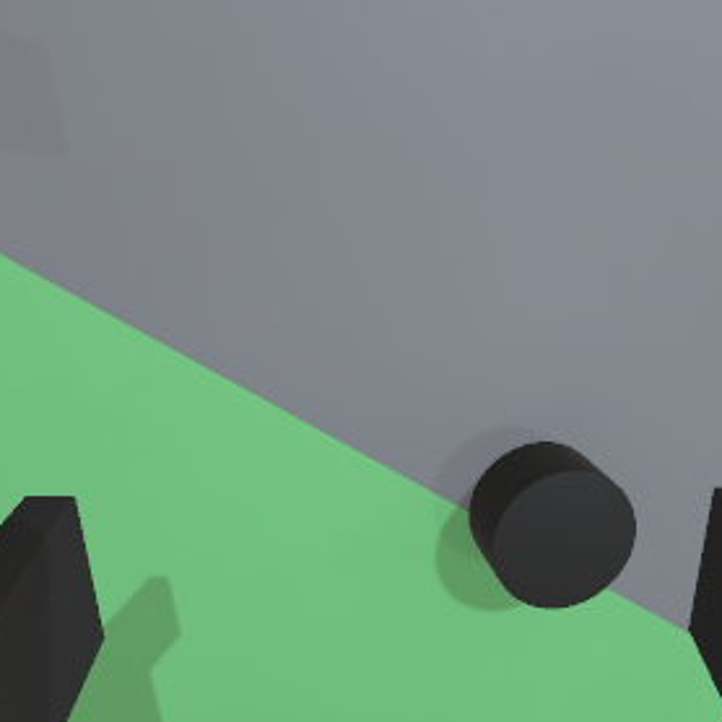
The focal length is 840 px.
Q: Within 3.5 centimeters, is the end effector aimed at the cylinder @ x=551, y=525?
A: No
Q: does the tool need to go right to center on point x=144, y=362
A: No
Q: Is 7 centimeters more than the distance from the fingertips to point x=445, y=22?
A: No
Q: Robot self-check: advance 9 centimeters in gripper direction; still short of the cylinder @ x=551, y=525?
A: Yes
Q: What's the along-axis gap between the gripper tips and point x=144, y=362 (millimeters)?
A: That'd be 122 millimeters.
